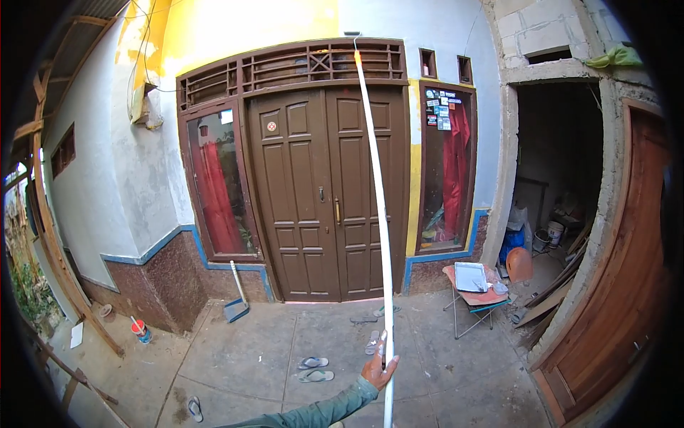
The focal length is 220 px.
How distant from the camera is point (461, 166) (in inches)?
63.82

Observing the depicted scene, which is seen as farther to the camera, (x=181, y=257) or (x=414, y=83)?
(x=181, y=257)

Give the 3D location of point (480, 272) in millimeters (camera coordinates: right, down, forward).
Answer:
(1164, 468, 1533)

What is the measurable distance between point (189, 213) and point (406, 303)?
2.17 meters

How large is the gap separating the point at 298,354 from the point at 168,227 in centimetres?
153.4

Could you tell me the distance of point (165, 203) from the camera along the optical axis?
1.47 metres

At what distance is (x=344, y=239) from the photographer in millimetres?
1855

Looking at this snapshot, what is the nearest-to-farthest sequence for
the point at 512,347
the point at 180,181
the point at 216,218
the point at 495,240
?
the point at 512,347 < the point at 180,181 < the point at 495,240 < the point at 216,218

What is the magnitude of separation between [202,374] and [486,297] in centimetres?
222.3

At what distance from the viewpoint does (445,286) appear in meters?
2.00

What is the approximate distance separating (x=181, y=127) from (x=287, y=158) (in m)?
1.02

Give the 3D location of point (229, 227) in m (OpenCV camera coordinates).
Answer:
(-1.047, 0.102, 1.870)

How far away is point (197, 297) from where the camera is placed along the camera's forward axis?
1.79 meters

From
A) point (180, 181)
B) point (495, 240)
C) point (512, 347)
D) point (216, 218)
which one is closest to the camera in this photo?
point (512, 347)

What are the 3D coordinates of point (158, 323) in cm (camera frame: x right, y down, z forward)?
(-175.7, 103.4, 137.2)

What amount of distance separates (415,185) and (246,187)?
1311 mm

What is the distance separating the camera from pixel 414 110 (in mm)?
1386

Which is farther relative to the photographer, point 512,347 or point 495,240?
point 495,240

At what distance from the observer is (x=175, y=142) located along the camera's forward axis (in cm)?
138.6

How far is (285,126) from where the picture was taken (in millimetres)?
1502

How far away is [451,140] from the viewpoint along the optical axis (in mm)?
1537

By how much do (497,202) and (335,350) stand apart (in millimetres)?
1835
